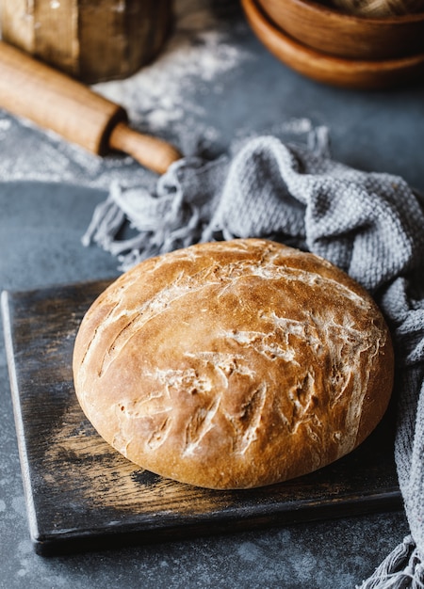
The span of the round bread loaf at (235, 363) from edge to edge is 9.6 inches.
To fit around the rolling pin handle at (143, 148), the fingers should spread 1.1 inches.
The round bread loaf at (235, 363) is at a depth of 34.2 inches.
